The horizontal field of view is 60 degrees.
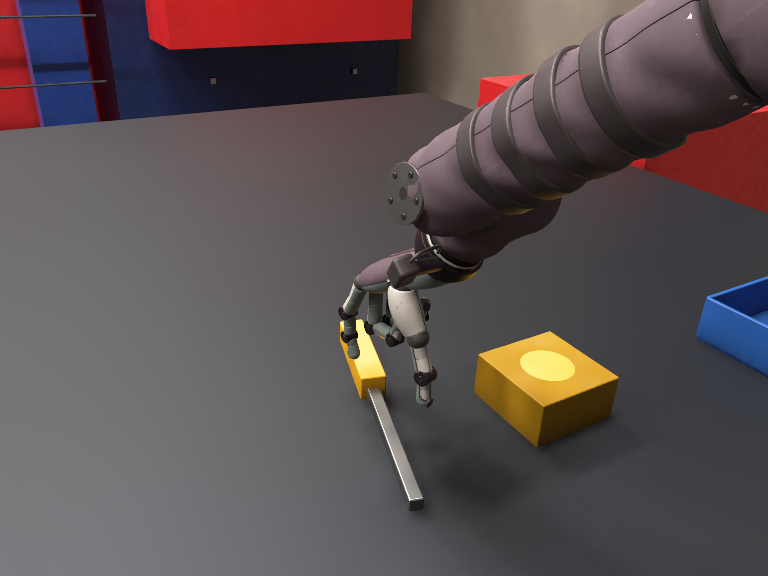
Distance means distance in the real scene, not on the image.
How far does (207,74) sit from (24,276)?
9.902ft

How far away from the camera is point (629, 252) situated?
116.3cm

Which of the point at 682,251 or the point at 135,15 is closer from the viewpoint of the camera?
the point at 682,251

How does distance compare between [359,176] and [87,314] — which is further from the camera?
[359,176]

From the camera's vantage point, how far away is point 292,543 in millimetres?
584

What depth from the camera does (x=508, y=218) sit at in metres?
0.51

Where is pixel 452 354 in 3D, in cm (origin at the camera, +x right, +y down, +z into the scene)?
(8.8, 8.5, 85.9)

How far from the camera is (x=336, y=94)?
420.5 cm

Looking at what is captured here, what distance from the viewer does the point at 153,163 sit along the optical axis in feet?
4.99

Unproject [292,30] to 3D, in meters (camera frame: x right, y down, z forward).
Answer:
(-0.471, -1.325, 3.448)

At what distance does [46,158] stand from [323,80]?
2.80 metres

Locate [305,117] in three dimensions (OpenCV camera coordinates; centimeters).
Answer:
(-22.8, -49.6, 194.8)

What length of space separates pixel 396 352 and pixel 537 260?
379 mm

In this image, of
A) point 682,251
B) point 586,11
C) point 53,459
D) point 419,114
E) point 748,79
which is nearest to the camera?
point 748,79

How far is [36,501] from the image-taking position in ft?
2.02

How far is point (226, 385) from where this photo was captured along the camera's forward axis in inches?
30.89

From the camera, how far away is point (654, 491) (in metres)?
0.65

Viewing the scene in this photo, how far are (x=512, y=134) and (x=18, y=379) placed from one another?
2.180ft

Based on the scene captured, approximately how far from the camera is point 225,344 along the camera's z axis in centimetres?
86.2

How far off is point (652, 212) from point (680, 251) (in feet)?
0.62

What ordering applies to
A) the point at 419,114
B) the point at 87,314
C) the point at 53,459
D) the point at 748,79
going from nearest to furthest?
the point at 748,79 → the point at 53,459 → the point at 87,314 → the point at 419,114

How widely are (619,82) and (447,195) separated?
0.15 meters

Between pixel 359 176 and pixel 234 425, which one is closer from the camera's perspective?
pixel 234 425
